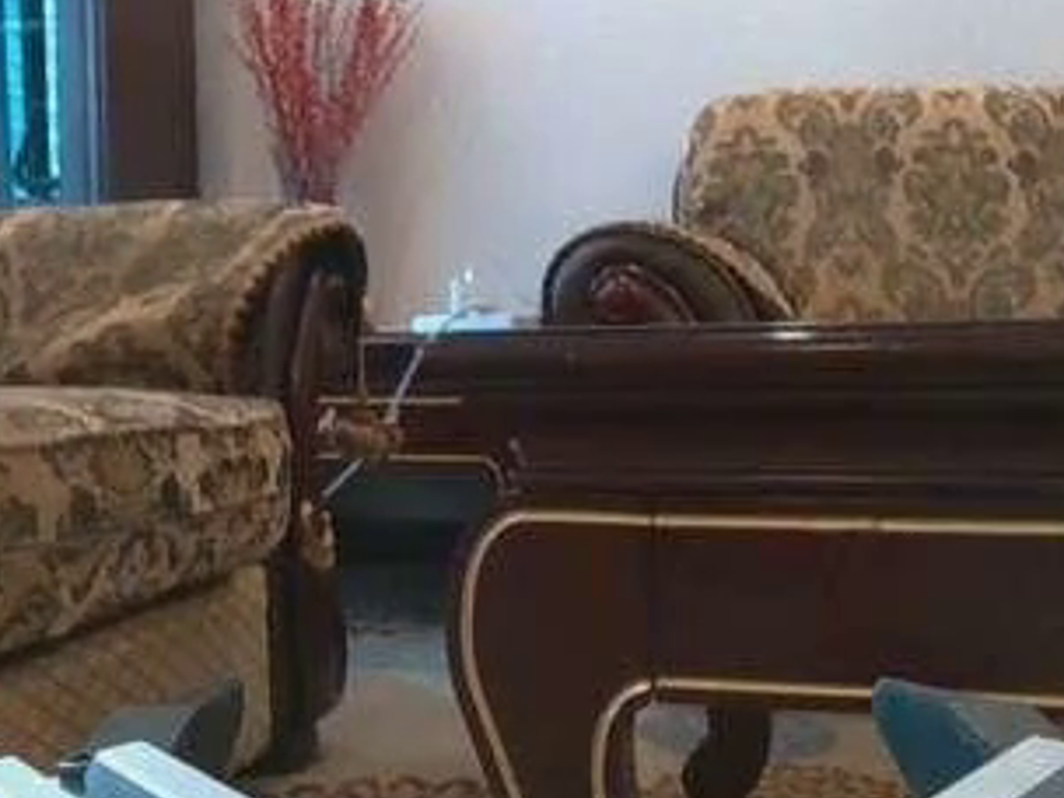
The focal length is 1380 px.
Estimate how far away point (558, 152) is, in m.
2.880
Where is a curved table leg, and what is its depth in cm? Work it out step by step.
Location: (554, 603)
Opposite edges: (453, 666), (642, 666)
Apparent size = 642 − 453 = 189 px
True size ≈ 10.8 cm
Distance = focal length × true size / apparent size = 1380 × 10.8 / 189 = 78.9 cm
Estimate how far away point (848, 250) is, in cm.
242.9
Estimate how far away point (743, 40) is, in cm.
277.3
